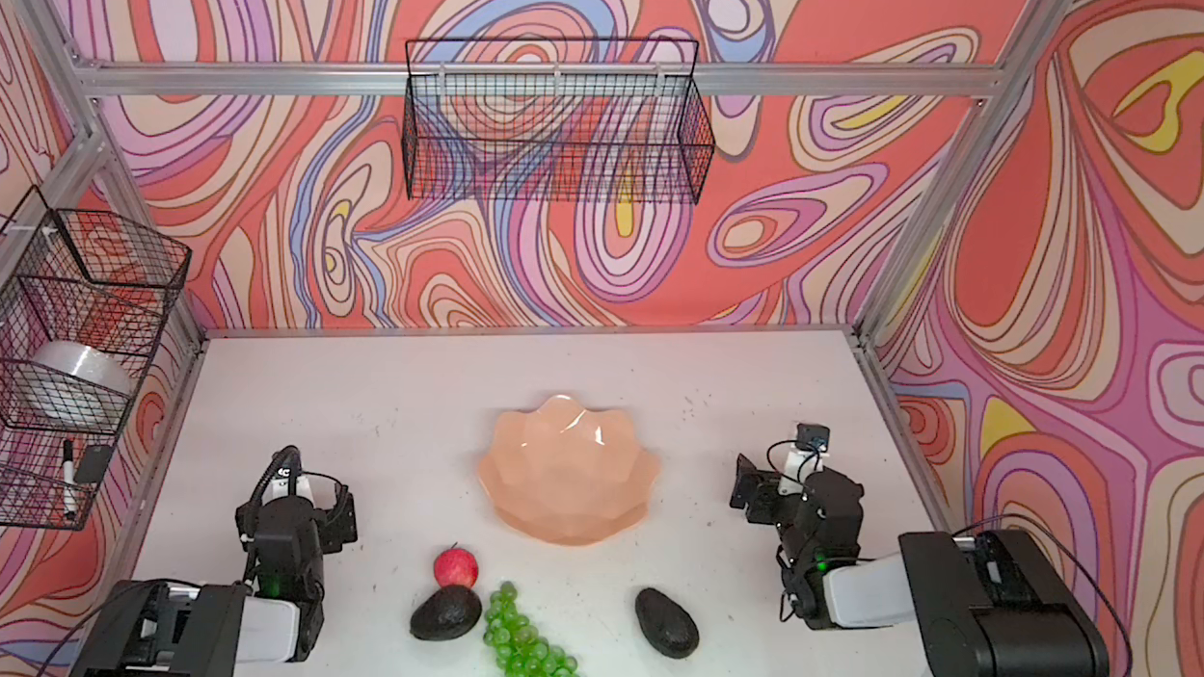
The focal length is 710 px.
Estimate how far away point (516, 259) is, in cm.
117.6
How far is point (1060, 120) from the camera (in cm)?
85.2
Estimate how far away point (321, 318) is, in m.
1.25
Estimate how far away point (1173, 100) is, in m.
0.71
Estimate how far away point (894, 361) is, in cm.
122.6
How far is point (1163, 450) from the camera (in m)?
0.71
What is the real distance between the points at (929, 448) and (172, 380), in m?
1.25
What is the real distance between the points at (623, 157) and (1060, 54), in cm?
53.7
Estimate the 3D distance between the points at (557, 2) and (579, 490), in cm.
65.1
